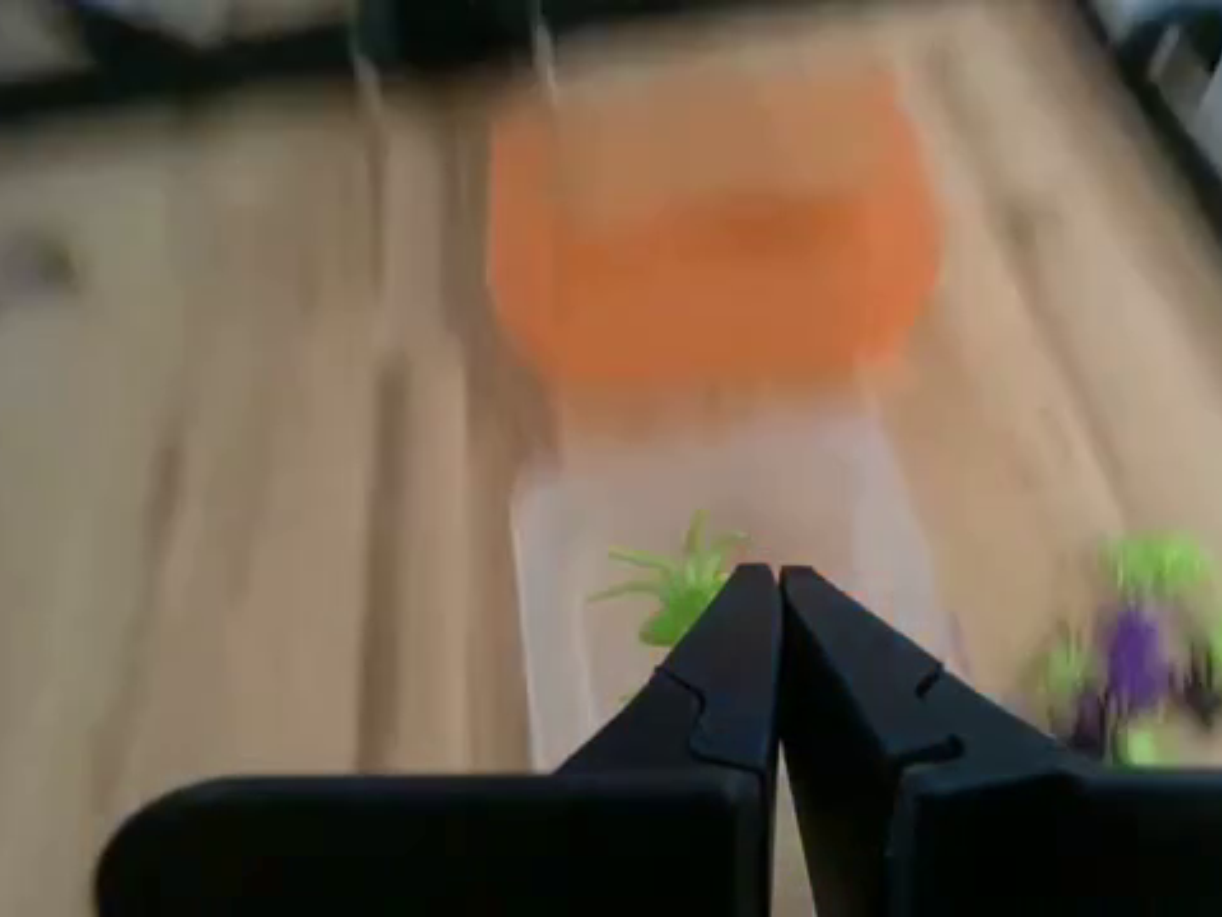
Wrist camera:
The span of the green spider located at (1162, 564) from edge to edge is 0.035 m.
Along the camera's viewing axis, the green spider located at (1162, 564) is 0.315 m out.
